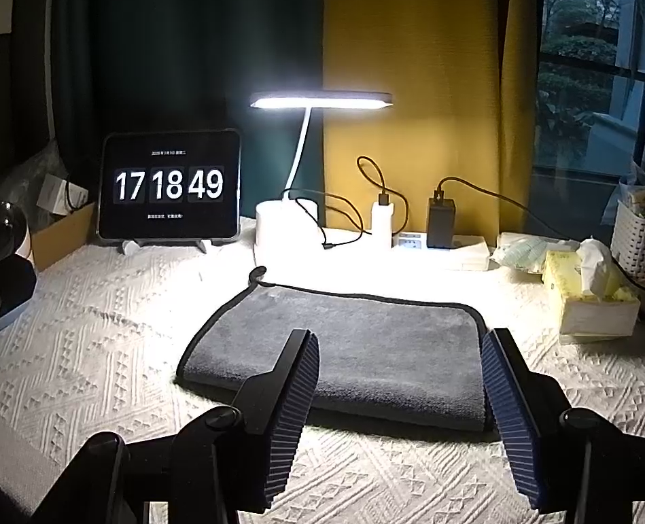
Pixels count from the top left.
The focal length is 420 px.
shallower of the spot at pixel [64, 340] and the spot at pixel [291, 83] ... the spot at pixel [64, 340]
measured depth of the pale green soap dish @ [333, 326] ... not found
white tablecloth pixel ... [406, 503]
